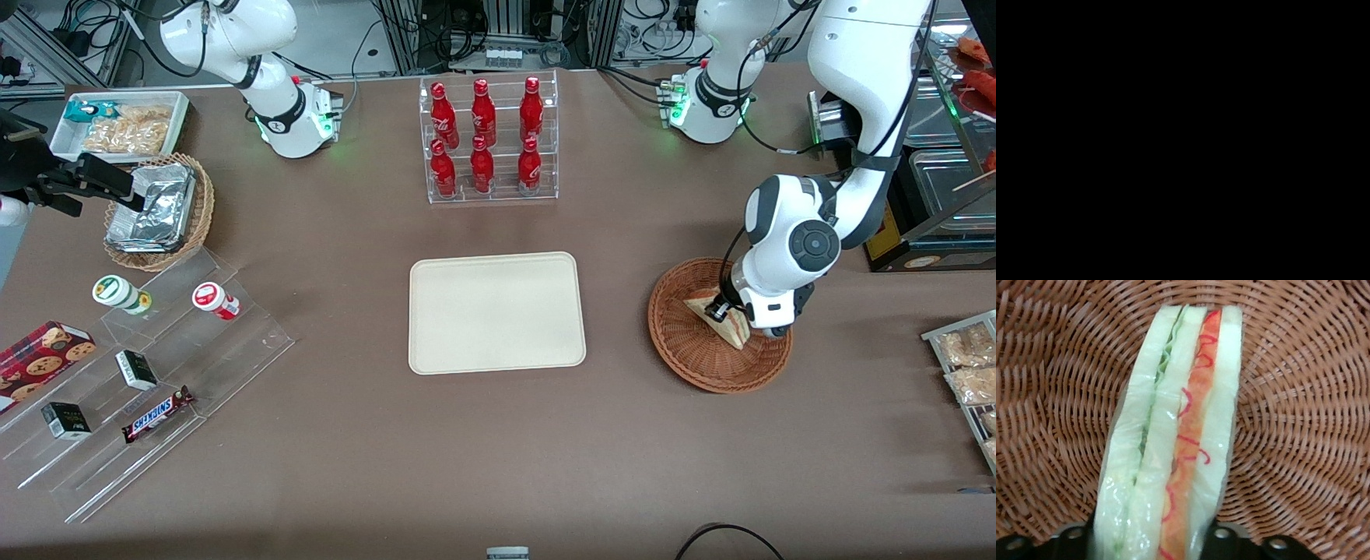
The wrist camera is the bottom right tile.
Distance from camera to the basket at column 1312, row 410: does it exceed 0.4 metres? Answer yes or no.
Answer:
No.
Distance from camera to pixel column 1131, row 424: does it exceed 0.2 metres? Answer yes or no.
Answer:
No.
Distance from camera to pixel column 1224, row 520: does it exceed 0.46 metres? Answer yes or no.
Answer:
No.
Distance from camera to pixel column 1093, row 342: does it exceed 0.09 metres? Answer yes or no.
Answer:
Yes.
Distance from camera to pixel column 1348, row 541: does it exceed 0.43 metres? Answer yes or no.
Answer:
No.
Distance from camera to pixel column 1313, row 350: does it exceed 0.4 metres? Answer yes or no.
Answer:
No.
